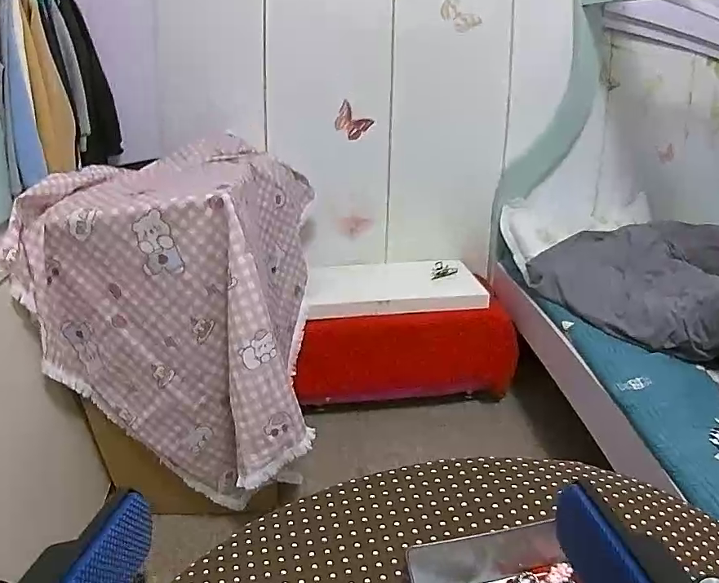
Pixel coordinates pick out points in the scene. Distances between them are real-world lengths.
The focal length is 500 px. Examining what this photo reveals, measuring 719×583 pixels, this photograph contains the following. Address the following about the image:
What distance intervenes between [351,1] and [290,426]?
4.118ft

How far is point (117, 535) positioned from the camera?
0.283ft

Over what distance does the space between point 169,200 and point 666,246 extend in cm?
141.3

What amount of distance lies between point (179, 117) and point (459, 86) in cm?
90.0

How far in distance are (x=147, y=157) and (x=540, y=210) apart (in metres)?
1.31

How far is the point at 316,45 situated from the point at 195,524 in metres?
1.44

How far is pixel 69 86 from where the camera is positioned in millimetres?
1080

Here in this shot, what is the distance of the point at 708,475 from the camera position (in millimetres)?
732

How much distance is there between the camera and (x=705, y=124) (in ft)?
5.33

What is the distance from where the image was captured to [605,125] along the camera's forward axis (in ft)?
5.31

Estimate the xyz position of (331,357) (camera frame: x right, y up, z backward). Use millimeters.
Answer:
(-81, -193, -1471)

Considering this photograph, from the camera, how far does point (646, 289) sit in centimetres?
123.1

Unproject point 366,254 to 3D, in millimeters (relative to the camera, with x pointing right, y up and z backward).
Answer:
(23, 128, -1745)

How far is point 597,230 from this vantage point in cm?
164.2

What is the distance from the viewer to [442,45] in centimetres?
147.6

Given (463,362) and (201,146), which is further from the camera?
(463,362)

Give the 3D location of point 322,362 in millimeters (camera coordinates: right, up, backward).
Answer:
(-108, -208, -1477)

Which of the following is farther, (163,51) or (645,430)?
(163,51)

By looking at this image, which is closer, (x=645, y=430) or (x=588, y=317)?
(x=645, y=430)

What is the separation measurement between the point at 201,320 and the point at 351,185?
853 mm

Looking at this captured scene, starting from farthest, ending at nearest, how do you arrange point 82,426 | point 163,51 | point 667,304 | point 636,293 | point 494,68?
point 494,68 > point 163,51 > point 636,293 > point 667,304 > point 82,426

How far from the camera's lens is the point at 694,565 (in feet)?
0.99

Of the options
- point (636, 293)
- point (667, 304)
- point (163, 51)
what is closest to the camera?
point (667, 304)
